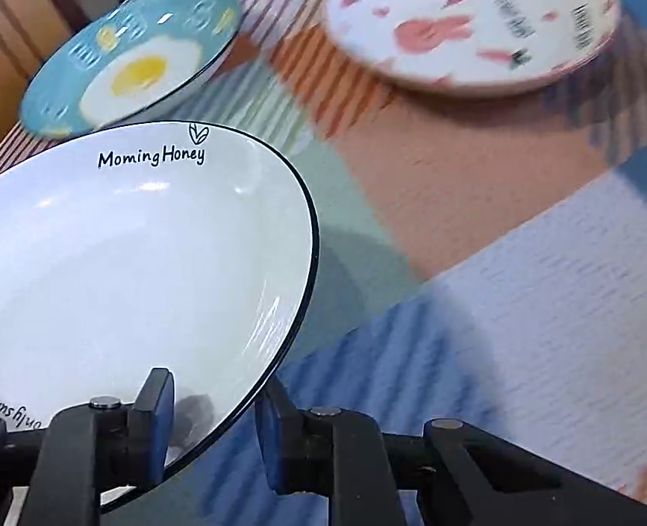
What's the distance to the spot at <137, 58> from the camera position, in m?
0.440 meters
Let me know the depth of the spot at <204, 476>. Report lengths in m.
0.225 meters
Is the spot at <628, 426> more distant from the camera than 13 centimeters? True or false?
True
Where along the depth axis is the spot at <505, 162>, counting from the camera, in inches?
11.3 inches
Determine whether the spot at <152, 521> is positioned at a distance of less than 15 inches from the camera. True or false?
True
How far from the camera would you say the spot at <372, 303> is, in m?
0.258 meters
